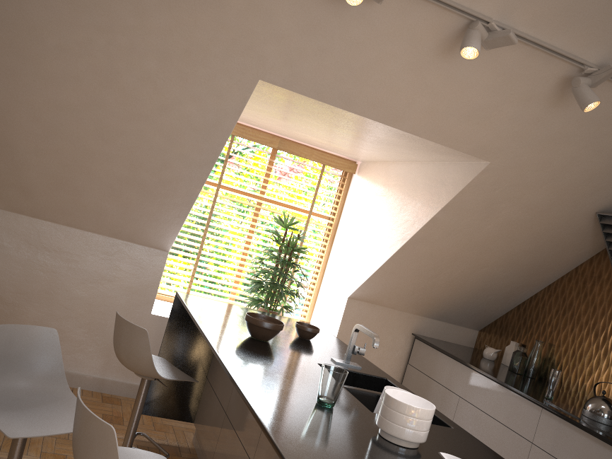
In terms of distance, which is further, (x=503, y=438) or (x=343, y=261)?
(x=343, y=261)

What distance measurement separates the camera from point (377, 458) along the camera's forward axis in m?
1.95

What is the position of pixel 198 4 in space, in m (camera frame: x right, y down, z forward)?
(-0.49, -1.03, 2.83)

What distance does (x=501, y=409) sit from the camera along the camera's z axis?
403 centimetres

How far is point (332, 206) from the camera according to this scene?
5553 mm

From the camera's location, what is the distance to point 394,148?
419 centimetres

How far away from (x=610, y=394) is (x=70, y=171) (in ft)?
12.0

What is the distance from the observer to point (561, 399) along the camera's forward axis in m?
4.02

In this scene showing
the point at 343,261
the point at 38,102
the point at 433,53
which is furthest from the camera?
the point at 343,261

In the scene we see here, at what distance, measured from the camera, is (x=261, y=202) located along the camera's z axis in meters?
5.21

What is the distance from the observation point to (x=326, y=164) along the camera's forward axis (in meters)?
5.34

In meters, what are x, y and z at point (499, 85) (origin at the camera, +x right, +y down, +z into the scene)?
(0.98, -0.74, 3.21)

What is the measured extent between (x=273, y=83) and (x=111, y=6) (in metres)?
0.86

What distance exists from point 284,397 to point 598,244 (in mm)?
2945

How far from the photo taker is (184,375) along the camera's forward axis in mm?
3221

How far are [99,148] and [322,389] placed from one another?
208cm

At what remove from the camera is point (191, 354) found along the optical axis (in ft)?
13.0

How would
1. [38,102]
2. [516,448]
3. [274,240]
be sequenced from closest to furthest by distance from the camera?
[38,102] → [516,448] → [274,240]

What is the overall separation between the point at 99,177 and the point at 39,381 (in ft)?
5.45

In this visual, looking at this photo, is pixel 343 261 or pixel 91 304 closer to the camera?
pixel 91 304

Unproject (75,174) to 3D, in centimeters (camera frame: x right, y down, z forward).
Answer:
(-141, -34, 379)

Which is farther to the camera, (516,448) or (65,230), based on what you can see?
(65,230)

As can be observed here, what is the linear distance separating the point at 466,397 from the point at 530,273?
1.03 m
